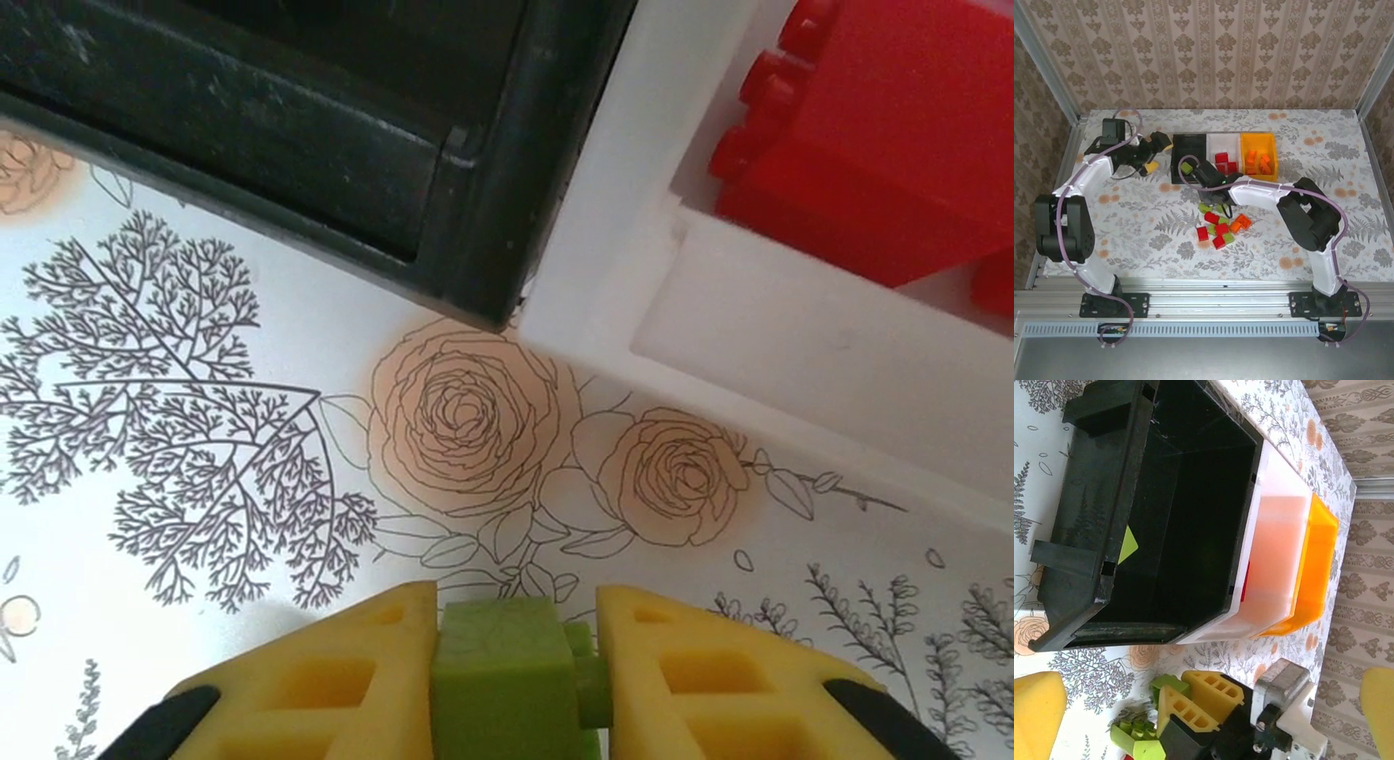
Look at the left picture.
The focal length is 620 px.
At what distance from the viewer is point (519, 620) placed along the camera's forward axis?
9.6 cm

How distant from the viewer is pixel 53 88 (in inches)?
3.39

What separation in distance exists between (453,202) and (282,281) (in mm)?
56

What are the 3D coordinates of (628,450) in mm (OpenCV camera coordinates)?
(22, 14, 119)

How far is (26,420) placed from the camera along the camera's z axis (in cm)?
11.6

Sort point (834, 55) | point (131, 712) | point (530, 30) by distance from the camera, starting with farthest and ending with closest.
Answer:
point (131, 712) → point (834, 55) → point (530, 30)

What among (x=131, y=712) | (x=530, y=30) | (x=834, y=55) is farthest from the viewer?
(x=131, y=712)

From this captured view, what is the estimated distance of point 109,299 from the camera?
119 mm

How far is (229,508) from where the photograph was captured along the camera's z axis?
0.380 feet

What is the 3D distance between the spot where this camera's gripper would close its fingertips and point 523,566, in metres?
0.02

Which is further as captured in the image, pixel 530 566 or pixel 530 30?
pixel 530 566

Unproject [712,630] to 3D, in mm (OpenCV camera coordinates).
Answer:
(24, 30, 74)

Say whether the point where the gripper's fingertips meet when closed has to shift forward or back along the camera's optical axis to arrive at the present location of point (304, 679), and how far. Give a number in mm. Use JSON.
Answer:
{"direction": "back", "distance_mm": 22}

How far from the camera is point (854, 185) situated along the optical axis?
94mm

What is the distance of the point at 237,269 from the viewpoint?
0.394ft

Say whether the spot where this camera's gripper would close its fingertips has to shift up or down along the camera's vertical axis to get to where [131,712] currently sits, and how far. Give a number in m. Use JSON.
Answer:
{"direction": "down", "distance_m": 0.025}

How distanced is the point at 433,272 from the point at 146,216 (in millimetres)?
72

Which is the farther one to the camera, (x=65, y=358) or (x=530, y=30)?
(x=65, y=358)

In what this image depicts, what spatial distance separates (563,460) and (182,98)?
8.4 cm

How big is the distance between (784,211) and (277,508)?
0.11 m

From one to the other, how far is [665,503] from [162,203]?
0.11 metres

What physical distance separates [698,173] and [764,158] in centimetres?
2.3

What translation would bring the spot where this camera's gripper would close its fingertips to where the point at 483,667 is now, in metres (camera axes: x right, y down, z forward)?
(-0.005, 0.002, -0.013)

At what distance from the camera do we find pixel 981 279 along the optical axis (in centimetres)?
11.4

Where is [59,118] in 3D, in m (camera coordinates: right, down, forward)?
(-0.064, -0.037, 0.087)

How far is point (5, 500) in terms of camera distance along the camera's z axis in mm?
115

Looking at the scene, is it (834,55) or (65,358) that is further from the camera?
(65,358)
